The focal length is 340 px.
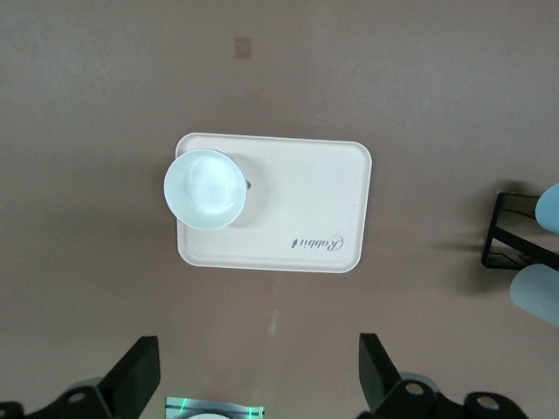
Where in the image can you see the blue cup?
[550,209]

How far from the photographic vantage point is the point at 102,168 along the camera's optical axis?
1.759 ft

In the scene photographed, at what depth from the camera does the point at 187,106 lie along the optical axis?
1.685 ft

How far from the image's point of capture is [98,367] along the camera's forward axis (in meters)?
0.630

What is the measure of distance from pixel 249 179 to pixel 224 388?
0.409 m

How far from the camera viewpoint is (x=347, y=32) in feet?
1.604

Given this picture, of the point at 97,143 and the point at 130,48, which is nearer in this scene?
the point at 130,48

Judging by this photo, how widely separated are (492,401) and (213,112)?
49.8cm

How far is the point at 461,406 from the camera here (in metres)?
0.102

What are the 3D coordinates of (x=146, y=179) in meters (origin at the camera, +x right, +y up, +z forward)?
(-0.218, 0.055, 0.541)

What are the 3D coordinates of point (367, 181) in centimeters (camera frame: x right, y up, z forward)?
(13.6, 5.2, 54.3)

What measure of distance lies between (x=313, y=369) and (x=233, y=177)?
0.392 m

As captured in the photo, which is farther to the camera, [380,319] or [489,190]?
[380,319]

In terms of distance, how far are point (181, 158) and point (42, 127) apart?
23.9 centimetres

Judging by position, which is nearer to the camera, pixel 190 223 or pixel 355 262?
pixel 190 223

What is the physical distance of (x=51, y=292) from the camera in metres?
0.591

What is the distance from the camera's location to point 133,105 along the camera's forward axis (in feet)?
1.680

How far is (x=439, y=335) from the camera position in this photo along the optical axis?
2.033ft
